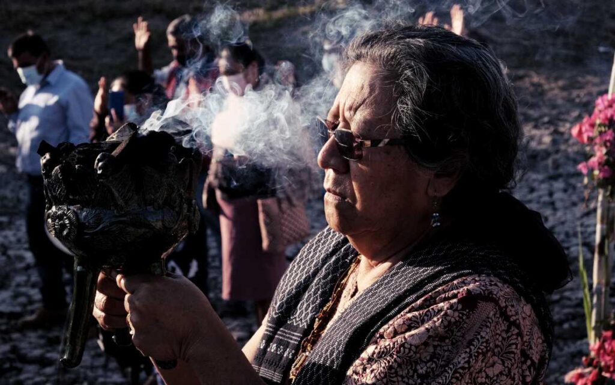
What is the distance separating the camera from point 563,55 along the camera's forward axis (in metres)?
15.9

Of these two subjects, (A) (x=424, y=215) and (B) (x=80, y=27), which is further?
(B) (x=80, y=27)

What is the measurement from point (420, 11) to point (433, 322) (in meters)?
2.42

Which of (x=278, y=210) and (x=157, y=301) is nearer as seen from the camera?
(x=157, y=301)

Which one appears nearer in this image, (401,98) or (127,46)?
(401,98)

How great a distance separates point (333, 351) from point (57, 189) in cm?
88

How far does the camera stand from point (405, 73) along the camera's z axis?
7.16 ft

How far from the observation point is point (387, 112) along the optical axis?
222cm

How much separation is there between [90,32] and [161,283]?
688 inches

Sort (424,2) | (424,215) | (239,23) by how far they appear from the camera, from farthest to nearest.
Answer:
(239,23) → (424,2) → (424,215)

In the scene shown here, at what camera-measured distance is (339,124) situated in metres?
2.34

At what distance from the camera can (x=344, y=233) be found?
7.56 ft

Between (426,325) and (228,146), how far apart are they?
178 cm

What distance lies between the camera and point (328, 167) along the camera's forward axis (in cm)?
232

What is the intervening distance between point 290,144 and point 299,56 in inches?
64.8

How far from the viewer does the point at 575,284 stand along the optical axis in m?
7.16

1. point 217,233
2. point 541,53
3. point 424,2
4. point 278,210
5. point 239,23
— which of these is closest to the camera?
point 424,2

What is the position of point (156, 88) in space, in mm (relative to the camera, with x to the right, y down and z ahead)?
(-1024, -707, 5531)

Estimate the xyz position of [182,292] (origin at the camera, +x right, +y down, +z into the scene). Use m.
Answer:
(-0.33, 0.27, 2.17)

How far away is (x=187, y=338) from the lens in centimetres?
216

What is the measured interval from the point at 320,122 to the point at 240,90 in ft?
5.14

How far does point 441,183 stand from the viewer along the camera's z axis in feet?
7.42

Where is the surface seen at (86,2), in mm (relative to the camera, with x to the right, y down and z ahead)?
(-5410, -4632, 19938)
